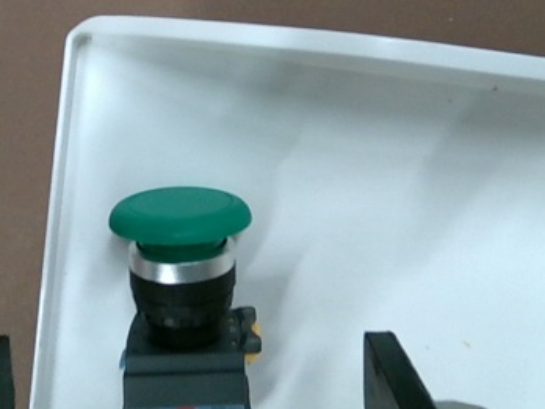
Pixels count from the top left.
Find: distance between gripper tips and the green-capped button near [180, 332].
0.6 centimetres
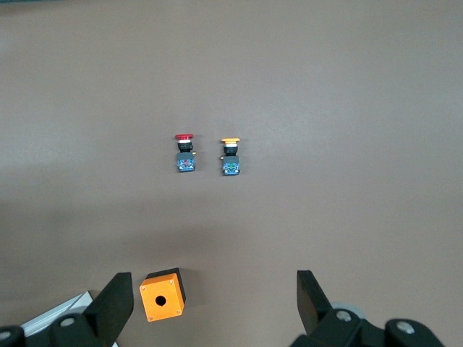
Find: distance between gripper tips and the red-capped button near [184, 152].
44.9 centimetres
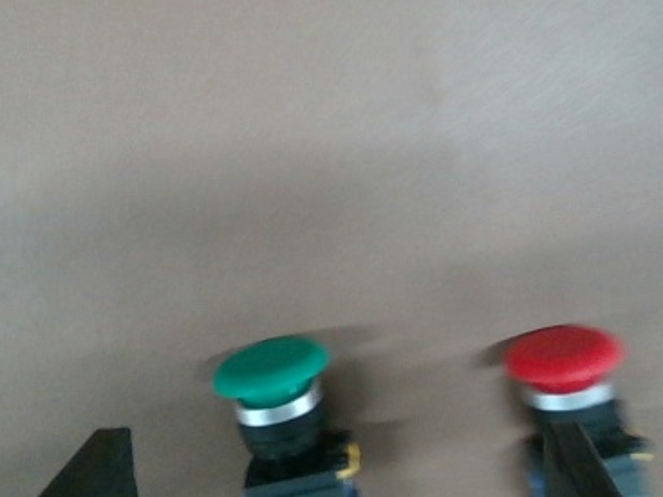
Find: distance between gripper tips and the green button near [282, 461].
7.9 centimetres
